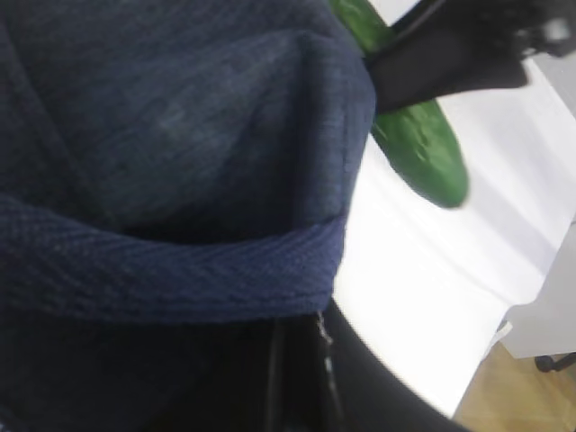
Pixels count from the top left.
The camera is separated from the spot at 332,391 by 0.071m.
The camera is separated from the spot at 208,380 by 0.074m.
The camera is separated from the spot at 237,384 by 0.072m.
